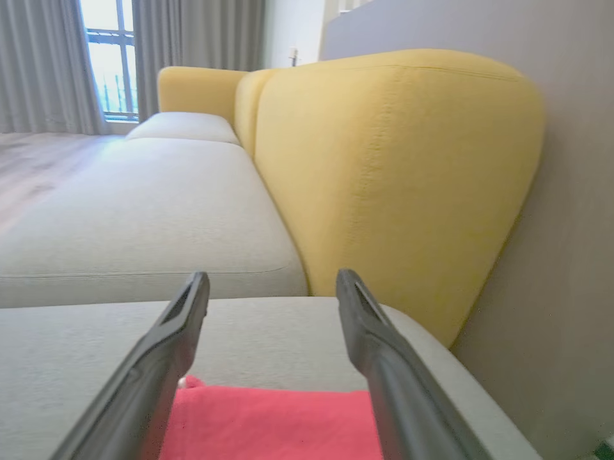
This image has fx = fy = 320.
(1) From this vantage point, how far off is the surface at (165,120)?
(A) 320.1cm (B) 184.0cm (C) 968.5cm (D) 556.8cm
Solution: B
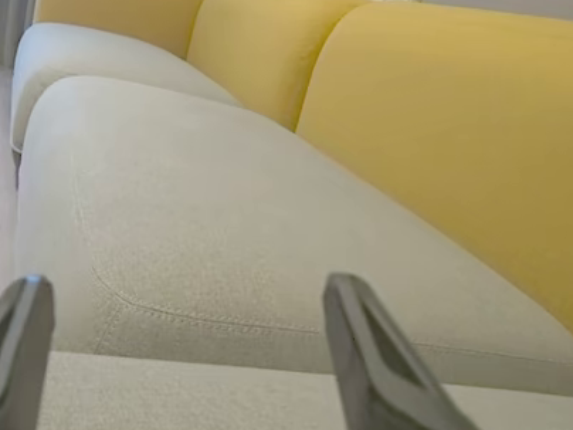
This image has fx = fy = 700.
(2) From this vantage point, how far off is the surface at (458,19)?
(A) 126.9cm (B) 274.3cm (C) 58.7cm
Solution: A
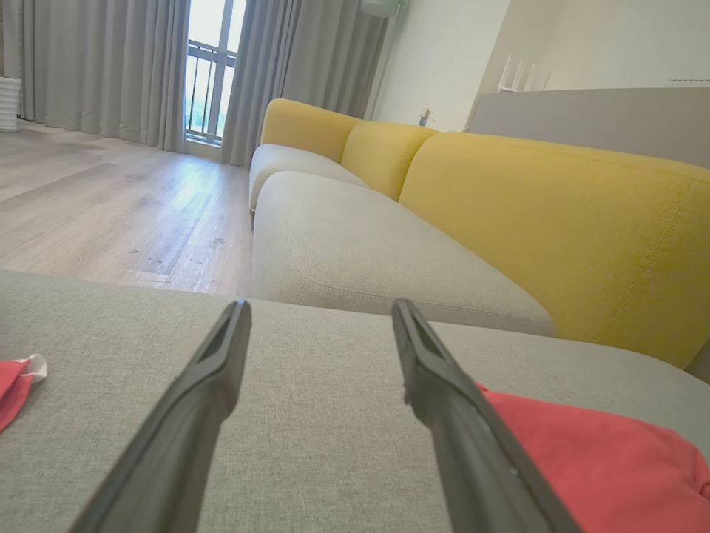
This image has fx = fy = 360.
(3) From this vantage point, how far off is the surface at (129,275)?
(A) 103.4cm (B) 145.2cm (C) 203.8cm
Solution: A
